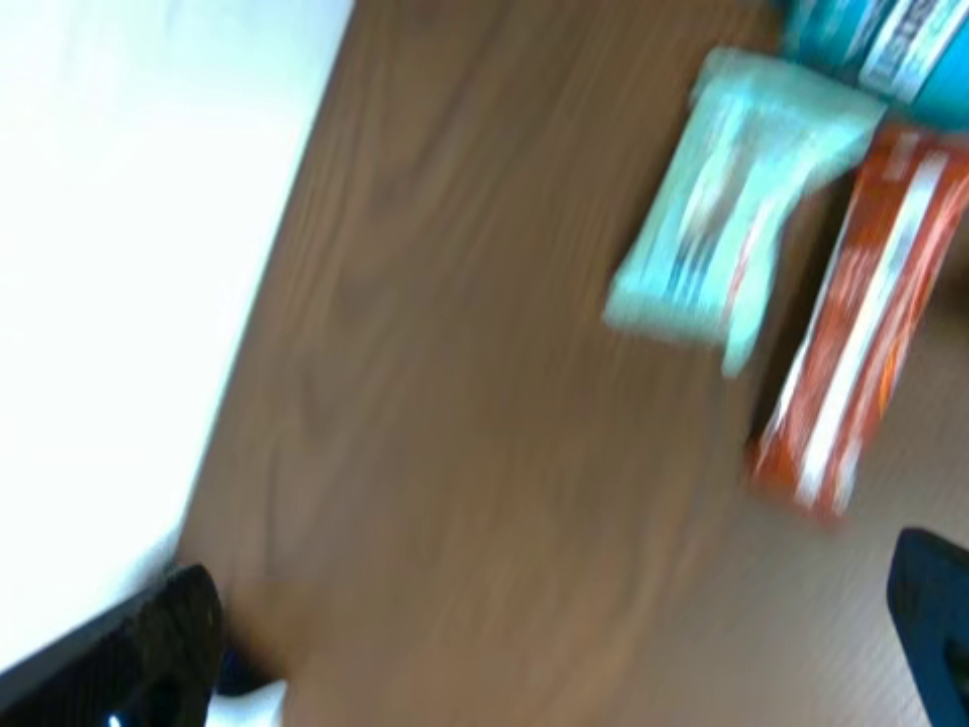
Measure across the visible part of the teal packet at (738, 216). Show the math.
Real size ≈ 13.8 cm
Opposite edges: (687, 340), (801, 68)
Apparent size = sqrt((801 - 687)^2 + (340 - 68)^2) = 295 px
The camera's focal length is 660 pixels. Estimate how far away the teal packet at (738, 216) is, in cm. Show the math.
Distance from the camera = focal length * real size / apparent size = 660 * 13.8 / 295 = 30.9 cm
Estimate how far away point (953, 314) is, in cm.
29.0
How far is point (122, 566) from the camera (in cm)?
49.7
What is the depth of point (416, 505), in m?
0.432
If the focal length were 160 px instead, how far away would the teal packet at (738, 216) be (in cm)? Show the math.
Distance from the camera = focal length * real size / apparent size = 160 * 13.8 / 295 = 7.5 cm
